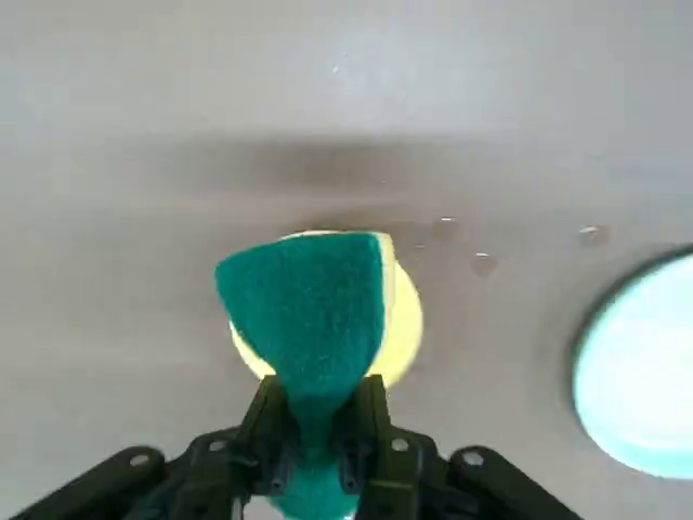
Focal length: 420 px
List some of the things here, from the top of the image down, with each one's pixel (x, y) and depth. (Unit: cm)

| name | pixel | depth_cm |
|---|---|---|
| yellow round plate | [403, 328] | 26.3 |
| light turquoise plate | [632, 380] | 31.3 |

